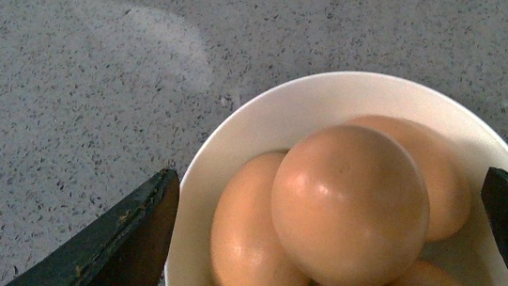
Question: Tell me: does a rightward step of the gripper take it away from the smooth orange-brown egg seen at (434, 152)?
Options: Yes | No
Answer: No

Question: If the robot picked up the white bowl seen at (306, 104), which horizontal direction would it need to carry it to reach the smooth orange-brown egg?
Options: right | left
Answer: right

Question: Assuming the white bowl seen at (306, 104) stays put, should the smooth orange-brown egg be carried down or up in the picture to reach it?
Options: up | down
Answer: up

